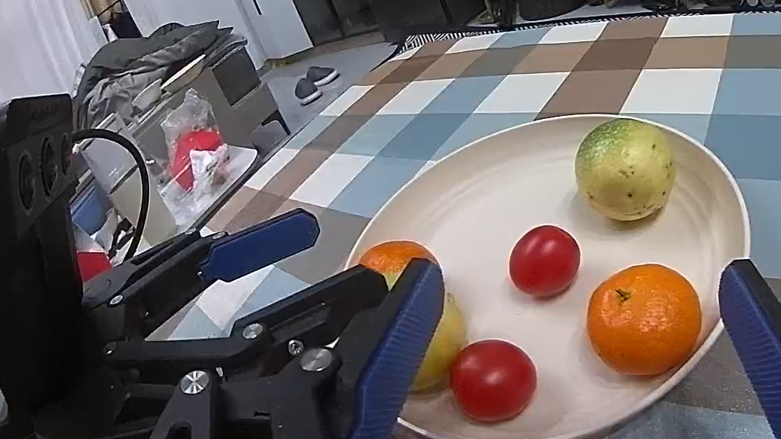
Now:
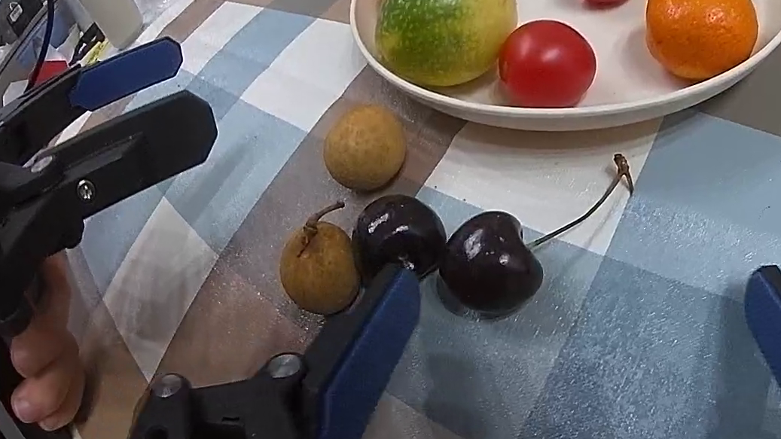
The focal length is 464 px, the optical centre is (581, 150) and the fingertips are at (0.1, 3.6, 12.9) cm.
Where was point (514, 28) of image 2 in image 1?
[462, 346]
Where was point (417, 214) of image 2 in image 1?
out of view
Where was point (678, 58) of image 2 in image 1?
[618, 366]
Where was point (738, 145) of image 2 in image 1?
[690, 433]
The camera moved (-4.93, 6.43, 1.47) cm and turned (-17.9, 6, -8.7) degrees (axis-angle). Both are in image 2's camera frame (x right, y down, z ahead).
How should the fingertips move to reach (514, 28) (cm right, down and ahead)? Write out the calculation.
Match in image 1: (462, 346)
Lens distortion: too large to triangulate
Depth by eye ≈ 18.0 cm
Right of the camera ≈ -2.7 cm
Down from the camera ≈ -4.9 cm
From the fingertips = (right, down, depth) - fingertips = (-2.7, -4.9, 18.0) - (0.1, 3.6, 12.9) = (-2.8, -8.5, 5.1) cm
Between the fingers? no
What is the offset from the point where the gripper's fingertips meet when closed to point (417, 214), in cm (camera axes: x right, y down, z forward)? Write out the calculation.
Match in image 1: out of view, so can't triangulate
Depth by eye ≈ 13.7 cm
Right of the camera ≈ -5.1 cm
Down from the camera ≈ 2.0 cm
From the fingertips = (right, down, depth) - fingertips = (-5.1, 2.0, 13.7) - (0.1, 3.6, 12.9) = (-5.2, -1.6, 0.8) cm
Between the fingers? no
